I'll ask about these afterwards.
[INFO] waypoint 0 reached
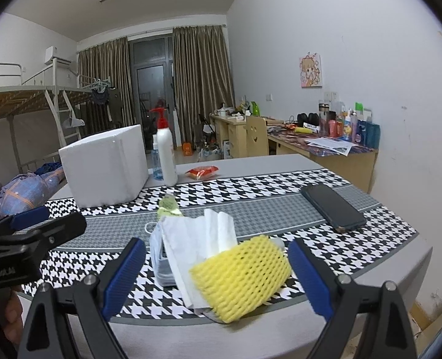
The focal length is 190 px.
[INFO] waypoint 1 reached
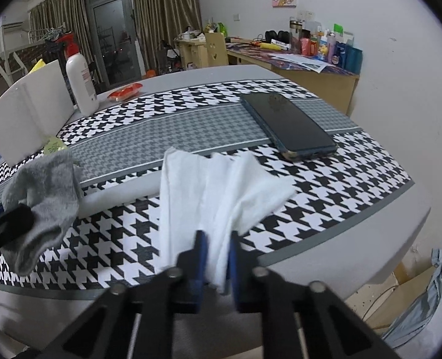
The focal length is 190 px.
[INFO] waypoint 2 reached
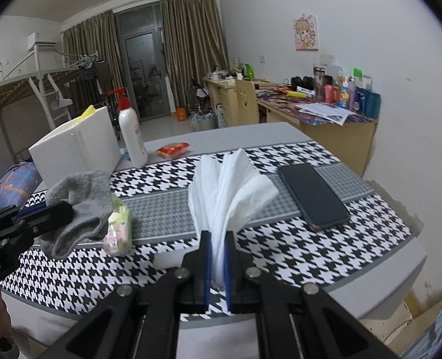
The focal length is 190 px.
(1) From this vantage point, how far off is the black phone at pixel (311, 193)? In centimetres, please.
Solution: 28.3 cm
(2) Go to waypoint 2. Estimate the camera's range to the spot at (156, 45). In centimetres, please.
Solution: 293.5 cm
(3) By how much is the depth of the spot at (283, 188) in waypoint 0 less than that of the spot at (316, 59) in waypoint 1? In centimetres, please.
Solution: 30.5 cm
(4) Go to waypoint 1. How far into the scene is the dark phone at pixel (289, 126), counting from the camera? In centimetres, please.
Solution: 21.2 cm
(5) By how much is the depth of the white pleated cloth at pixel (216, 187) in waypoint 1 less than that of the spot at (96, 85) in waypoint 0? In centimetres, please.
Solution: 220.9 cm
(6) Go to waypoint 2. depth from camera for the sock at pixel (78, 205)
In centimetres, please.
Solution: 12.4 cm
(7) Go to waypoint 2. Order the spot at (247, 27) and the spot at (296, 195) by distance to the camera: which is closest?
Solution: The spot at (296, 195)
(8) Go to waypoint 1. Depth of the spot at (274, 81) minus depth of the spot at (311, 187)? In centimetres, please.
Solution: 22.8 cm
